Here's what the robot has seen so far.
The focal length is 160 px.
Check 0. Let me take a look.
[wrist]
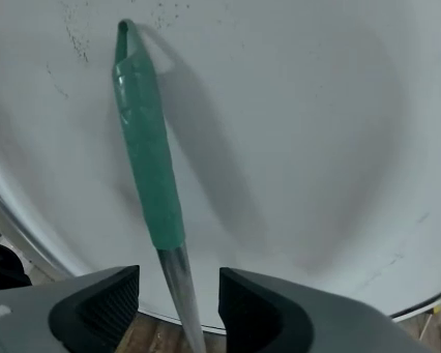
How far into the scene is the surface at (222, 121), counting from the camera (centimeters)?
7.6
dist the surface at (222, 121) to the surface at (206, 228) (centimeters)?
7.7
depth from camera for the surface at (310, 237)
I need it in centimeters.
10.7
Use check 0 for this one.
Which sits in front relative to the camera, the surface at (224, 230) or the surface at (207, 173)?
surface at (207, 173)
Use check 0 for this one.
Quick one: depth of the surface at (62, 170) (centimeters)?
10.3
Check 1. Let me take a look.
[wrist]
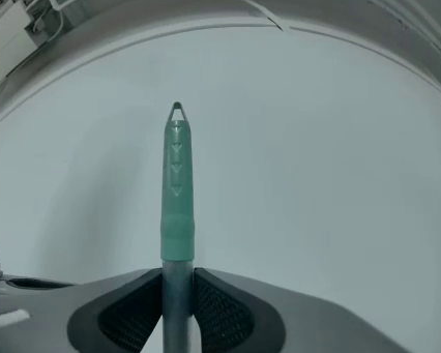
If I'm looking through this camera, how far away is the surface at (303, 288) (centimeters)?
20.6
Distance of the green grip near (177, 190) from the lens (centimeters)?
9.3
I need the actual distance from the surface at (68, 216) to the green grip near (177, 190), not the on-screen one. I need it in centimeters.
32.9
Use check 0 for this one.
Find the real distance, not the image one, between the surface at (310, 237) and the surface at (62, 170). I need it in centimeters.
22.3
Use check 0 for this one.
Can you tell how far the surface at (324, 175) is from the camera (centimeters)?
8.3
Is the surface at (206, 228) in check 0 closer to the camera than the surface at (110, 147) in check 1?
yes
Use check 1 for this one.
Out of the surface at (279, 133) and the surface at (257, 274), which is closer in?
surface at (257, 274)
